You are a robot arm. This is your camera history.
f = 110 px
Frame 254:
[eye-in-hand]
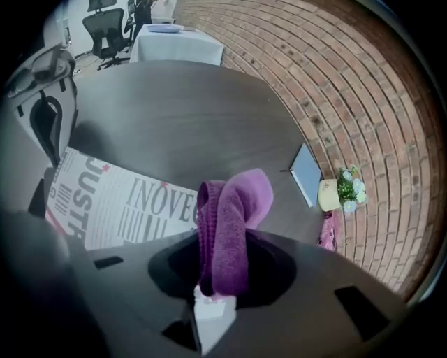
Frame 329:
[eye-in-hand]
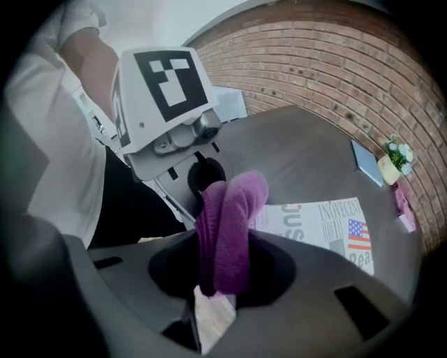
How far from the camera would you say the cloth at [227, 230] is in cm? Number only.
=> 6.8
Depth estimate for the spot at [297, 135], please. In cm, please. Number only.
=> 31.7
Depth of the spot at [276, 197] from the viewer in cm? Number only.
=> 19.7
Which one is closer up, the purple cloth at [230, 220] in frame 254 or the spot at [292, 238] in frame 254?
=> purple cloth at [230, 220] in frame 254
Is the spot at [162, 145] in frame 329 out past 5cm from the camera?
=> yes
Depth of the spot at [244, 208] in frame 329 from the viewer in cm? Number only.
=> 8.8
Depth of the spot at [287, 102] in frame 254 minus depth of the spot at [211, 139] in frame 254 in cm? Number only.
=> 22.2
